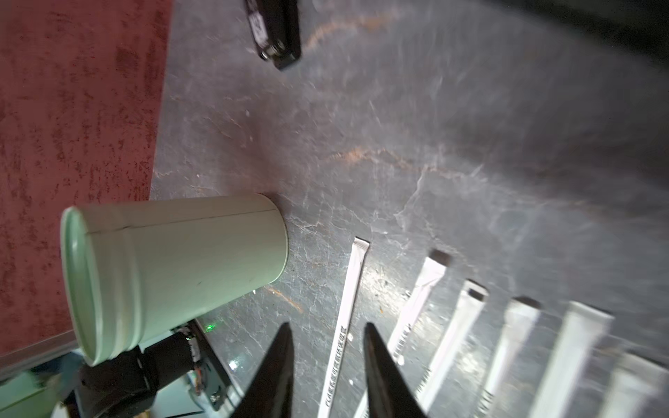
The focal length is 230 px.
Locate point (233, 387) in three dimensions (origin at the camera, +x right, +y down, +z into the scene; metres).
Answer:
(-0.147, 0.258, 0.356)

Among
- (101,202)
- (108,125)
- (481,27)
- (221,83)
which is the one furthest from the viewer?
(101,202)

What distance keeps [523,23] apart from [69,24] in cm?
54.8

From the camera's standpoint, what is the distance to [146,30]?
0.400 m

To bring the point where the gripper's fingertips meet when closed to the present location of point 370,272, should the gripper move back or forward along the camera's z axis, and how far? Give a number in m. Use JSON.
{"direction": "forward", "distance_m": 0.114}

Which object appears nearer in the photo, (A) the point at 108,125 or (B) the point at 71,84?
(B) the point at 71,84

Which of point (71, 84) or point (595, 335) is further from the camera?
point (71, 84)

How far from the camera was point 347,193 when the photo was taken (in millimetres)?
216

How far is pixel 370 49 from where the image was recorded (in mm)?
192

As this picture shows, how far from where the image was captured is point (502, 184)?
151mm

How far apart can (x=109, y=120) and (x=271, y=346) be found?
539 millimetres

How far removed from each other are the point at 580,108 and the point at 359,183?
0.140 m

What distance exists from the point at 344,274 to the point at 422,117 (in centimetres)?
14.3

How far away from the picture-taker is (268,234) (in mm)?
244

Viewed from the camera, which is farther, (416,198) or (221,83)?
(221,83)

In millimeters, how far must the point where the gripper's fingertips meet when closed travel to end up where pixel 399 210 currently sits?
119

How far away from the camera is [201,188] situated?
360 millimetres

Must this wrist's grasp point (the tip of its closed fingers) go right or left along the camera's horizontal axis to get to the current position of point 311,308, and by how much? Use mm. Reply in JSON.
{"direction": "left", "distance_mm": 21}

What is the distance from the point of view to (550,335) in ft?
0.472

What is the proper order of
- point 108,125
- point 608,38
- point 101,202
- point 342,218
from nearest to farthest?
1. point 608,38
2. point 342,218
3. point 108,125
4. point 101,202

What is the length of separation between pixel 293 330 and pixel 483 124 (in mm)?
261

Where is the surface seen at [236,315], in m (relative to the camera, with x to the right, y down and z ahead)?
(-0.134, 0.148, 0.335)

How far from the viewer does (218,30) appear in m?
0.304

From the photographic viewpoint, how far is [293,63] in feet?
0.779

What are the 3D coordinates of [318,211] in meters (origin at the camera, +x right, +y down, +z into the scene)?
(-0.011, 0.007, 0.237)

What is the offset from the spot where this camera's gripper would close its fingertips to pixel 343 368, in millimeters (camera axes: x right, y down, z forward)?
(12, 103, 141)

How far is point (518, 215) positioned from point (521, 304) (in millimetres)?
52
